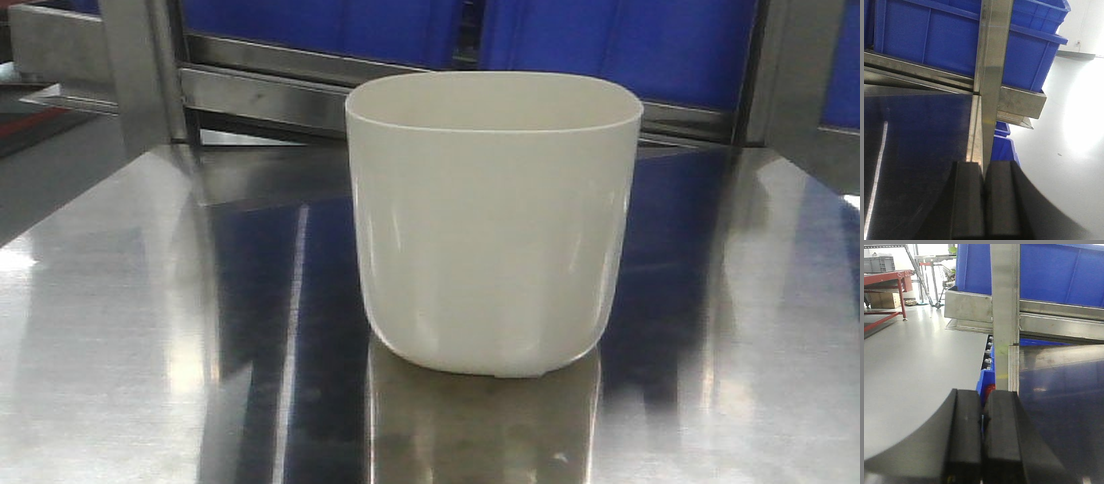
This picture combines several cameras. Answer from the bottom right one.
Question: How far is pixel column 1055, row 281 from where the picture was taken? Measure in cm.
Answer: Roughly 66.7 centimeters.

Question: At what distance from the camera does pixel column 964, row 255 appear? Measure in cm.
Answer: Roughly 63.9 centimeters.

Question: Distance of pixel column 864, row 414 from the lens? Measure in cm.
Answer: It's about 147.2 centimeters away.

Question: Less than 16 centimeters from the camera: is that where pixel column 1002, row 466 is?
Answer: Yes.

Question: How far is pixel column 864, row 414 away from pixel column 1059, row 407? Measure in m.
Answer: roughly 1.397 meters

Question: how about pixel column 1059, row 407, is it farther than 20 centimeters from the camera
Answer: Yes.

